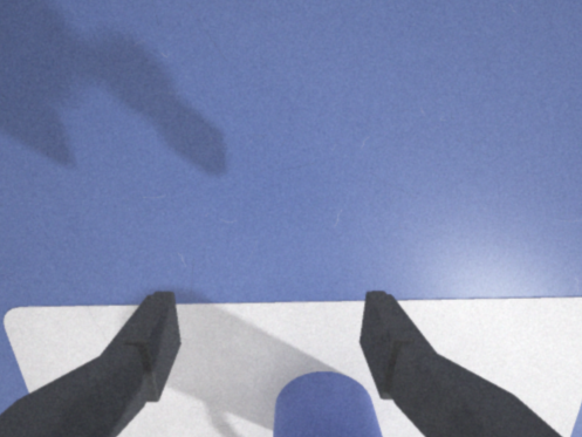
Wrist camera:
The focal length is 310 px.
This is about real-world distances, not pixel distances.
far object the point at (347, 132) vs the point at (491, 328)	The point at (491, 328).
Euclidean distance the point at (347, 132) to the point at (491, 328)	150 mm.
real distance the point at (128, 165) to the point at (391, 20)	153 mm.
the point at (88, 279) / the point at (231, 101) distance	142 mm.
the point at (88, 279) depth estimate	188 mm.
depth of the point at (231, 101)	162 mm.
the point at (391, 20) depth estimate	154 mm.
